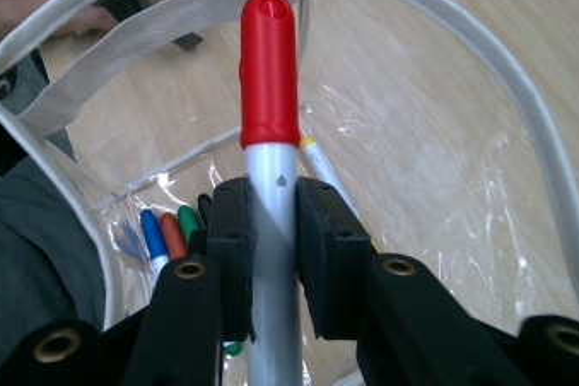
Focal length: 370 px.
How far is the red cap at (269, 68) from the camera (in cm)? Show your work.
Real size ~ 1.9 cm
Endpoints: (239, 69), (296, 68)
Size in the image = sqrt((296 - 239)**2 + (69 - 68)**2) = 57 px
Distance from the camera = focal length * real size / size in the image = 370 * 1.9 / 57 = 12.3 cm
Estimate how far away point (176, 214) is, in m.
0.340
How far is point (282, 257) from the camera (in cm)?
9.8
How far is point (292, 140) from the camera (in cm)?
11.4
